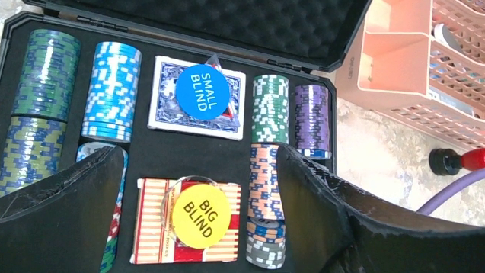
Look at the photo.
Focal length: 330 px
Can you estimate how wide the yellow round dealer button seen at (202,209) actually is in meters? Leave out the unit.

0.049

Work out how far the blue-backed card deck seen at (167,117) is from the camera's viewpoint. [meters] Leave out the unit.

0.283

